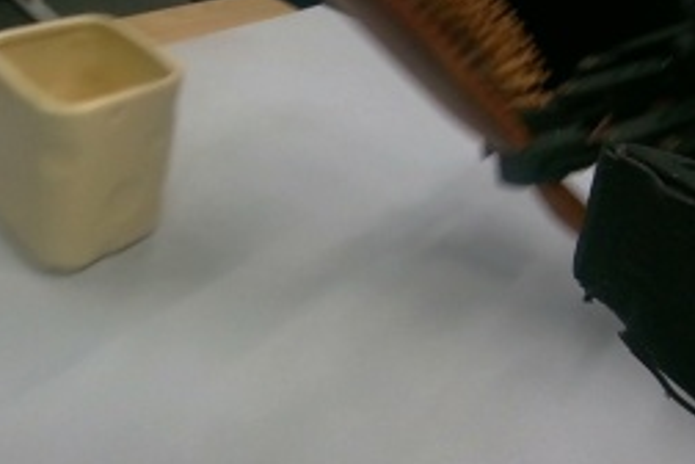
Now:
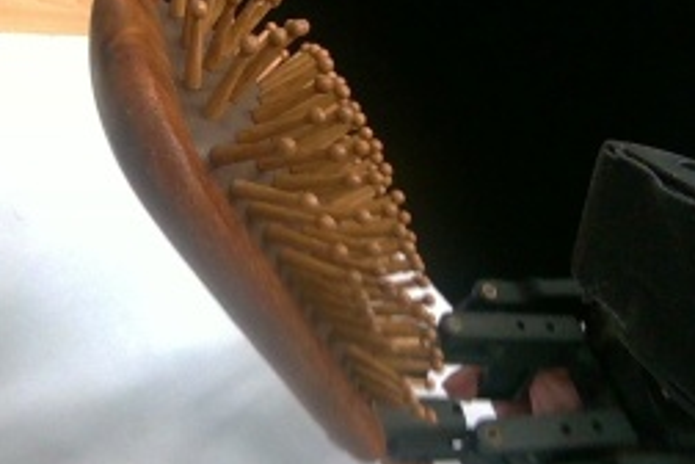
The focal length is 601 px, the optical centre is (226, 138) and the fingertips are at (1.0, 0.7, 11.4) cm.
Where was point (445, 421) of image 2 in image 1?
[577, 136]
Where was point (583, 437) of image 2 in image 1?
[675, 118]
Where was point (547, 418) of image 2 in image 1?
[649, 116]
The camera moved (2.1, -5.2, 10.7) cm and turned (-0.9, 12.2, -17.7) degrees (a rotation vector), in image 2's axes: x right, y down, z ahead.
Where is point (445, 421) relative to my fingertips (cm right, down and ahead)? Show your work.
In image 1: (577, 136)
Lens distortion: small
Without the rotation = (577, 136) rotated by (0.9, -12.2, 17.7) degrees = (411, 206)
Parallax in y = 206 − 421 = -215 px
Pixels from centre = 206 − 138 = 68 px
Depth = (focal length × move down − pixels from centre × move ahead) / parallax = (601 × (-5.2) − 68 × 10.7) / (-215) = (-3125.2 − 727.6) / (-215) = -3852.8 / (-215) = 17.9 cm
Right of the camera = (x − centre x) × depth / focal length = (445 − 226) × 17.9 / 601 = 6.5 cm
Down from the camera = (y − centre y) × depth / focal length = (421 − 138) × 17.9 / 601 = 8.4 cm
Offset = (right, down, depth) − fingertips = (6.5, 8.4, 17.9) − (1.0, 0.7, 11.4) = (5.5, 7.7, 6.5) cm
Between the fingers? no
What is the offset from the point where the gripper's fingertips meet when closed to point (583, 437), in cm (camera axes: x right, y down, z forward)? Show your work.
In image 1: (675, 118)
Lens distortion: small
Without the rotation = (675, 118) rotated by (0.9, -12.2, 17.7) degrees = (491, 215)
Parallax in y = 215 − 437 = -222 px
Pixels from centre = 215 − 138 = 77 px
Depth = (focal length × move down − pixels from centre × move ahead) / parallax = (601 × (-5.2) − 77 × 10.7) / (-222) = (-3125.2 − 823.9) / (-222) = -3949.1 / (-222) = 17.8 cm
Right of the camera ≈ 10.7 cm
Down from the camera ≈ 9.0 cm
Offset = (right, down, depth) − fingertips = (10.7, 9.0, 17.8) − (1.0, 0.7, 11.4) = (9.7, 8.3, 6.4) cm
Between the fingers? no
